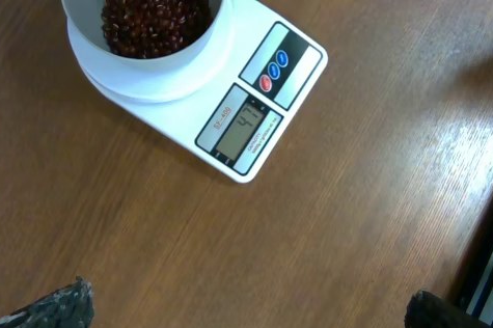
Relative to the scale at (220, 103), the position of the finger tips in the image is lower.
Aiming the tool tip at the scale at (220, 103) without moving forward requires 3.1 centimeters to the left and 0.6 centimeters up.
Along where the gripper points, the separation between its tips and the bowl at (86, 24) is 21.5 centimeters.
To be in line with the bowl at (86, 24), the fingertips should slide 12.9 centimeters to the left.
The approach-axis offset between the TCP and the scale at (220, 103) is 23.7 centimeters.
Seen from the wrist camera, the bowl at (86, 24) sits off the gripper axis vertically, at 7.2 centimeters up.
